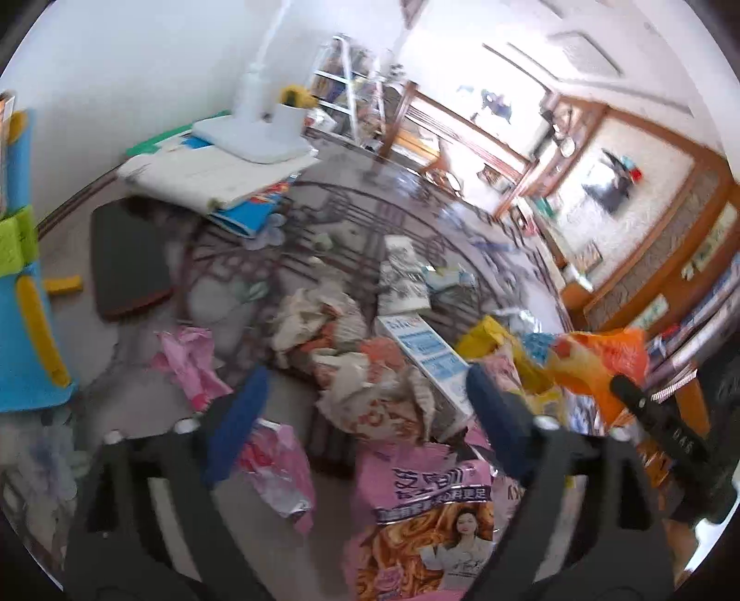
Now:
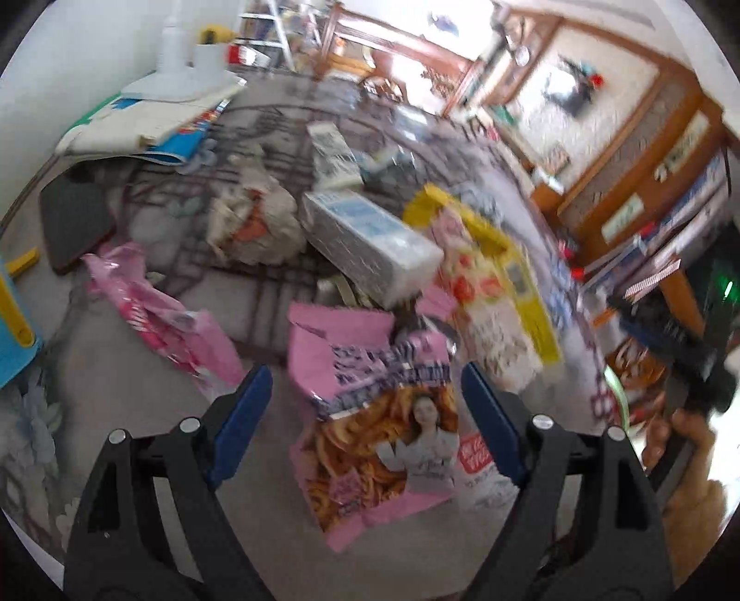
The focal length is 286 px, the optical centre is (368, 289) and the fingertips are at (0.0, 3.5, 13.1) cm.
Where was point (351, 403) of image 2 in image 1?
[406, 514]
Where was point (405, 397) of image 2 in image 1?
[451, 512]
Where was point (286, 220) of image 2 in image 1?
[356, 346]
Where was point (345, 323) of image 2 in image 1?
[407, 452]
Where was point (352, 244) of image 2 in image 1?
[419, 379]
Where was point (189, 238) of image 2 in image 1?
[252, 328]
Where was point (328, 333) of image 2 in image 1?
[392, 459]
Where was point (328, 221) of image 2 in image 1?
[399, 353]
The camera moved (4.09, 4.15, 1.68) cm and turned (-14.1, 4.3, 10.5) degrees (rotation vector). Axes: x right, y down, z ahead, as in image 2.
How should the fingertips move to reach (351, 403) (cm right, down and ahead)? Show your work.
Same point in image 1: (406, 514)
Lens distortion: too large to triangulate
Estimated depth ≈ 12.0 cm
Right of the camera ≈ -0.8 cm
Down from the camera ≈ 5.1 cm
From the fingertips = (right, down, depth) - fingertips = (-0.8, 5.1, 12.0) - (0.0, 3.5, 13.1) = (-0.8, 1.6, -1.1) cm
Would closing now pinch that exact spot? maybe
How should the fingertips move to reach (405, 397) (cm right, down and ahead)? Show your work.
Same point in image 1: (451, 512)
Lens distortion: too large to triangulate
Estimated depth ≈ 12.4 cm
Right of the camera ≈ 1.7 cm
Down from the camera ≈ 5.0 cm
From the fingertips = (right, down, depth) - fingertips = (1.7, 5.0, 12.4) - (0.0, 3.5, 13.1) = (1.7, 1.5, -0.7) cm
Would closing now pinch that exact spot? maybe
